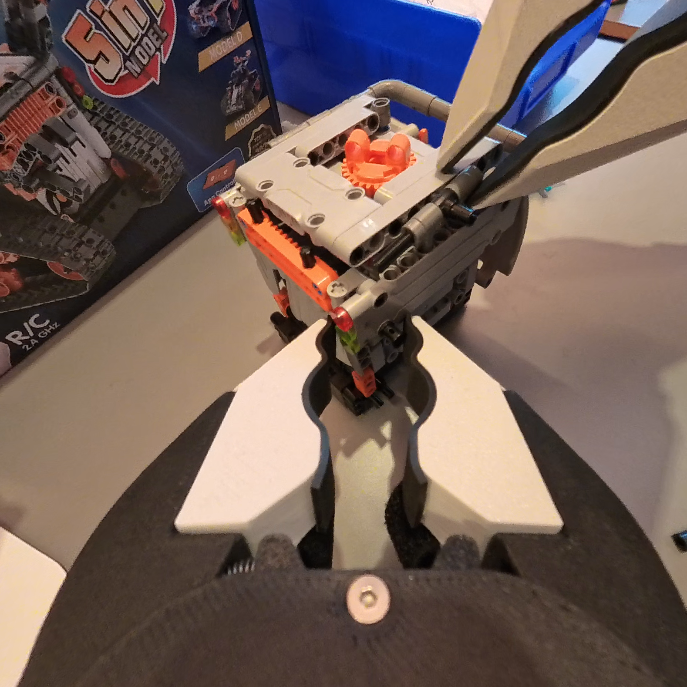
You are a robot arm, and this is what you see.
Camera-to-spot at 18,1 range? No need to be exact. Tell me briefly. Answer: Around 6 in.
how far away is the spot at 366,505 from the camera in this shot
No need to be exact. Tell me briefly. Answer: Roughly 7 in from the viewpoint.
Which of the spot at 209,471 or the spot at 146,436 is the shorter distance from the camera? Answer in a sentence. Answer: The nearer one is the spot at 209,471.
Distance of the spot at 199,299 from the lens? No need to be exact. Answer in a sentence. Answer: It's about 10 in away.
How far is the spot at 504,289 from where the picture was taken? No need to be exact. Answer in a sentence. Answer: I'd say 9 in.
